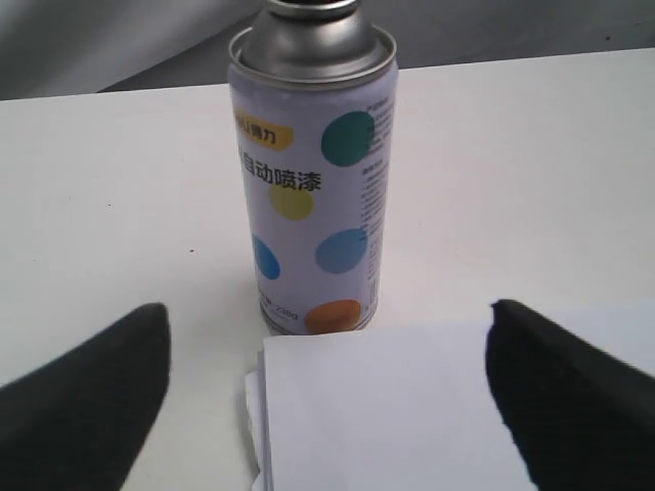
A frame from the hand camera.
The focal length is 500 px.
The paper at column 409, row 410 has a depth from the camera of 20 centimetres.
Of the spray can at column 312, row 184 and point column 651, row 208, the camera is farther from point column 651, row 208.
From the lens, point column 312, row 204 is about 18 centimetres away.
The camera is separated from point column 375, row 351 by 22 centimetres.
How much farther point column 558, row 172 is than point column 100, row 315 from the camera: 9 centimetres.
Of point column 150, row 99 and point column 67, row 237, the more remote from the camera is point column 150, row 99.
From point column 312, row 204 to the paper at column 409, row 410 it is 9 centimetres.
